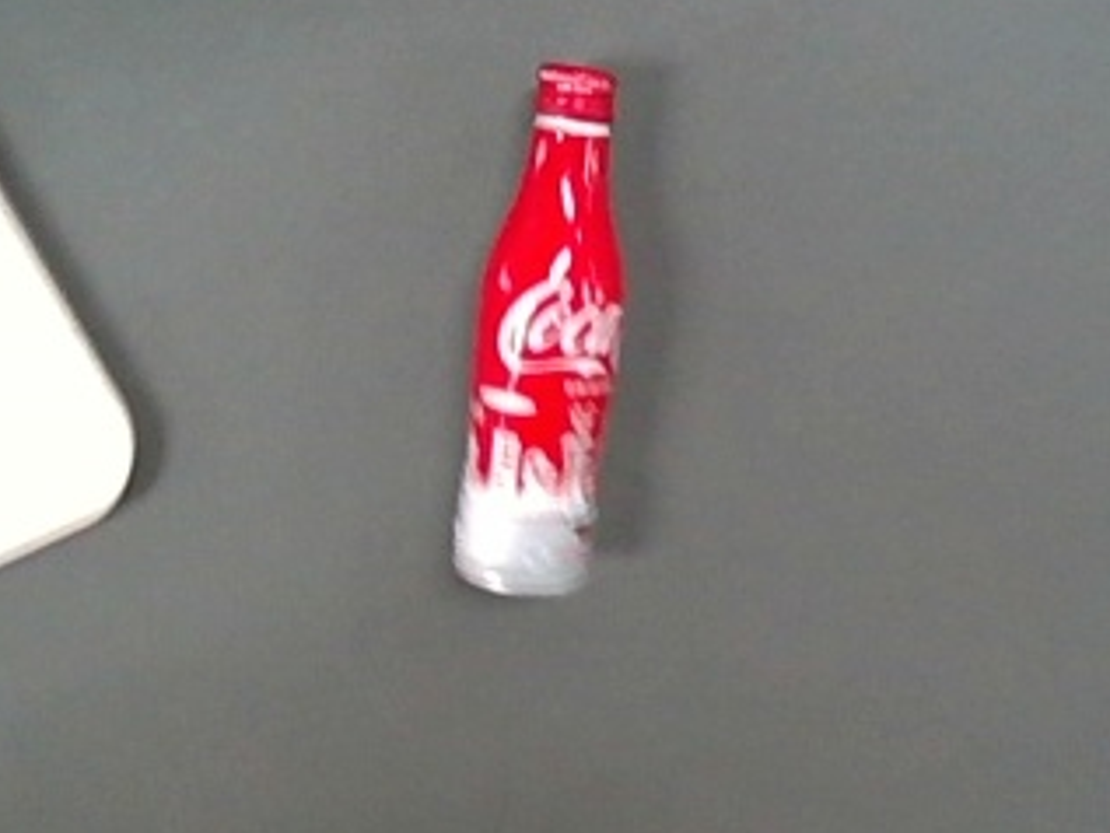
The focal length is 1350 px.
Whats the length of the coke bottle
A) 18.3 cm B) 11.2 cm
A
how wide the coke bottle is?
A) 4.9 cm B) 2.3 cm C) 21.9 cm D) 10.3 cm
A
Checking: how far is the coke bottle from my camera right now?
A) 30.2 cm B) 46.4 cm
B
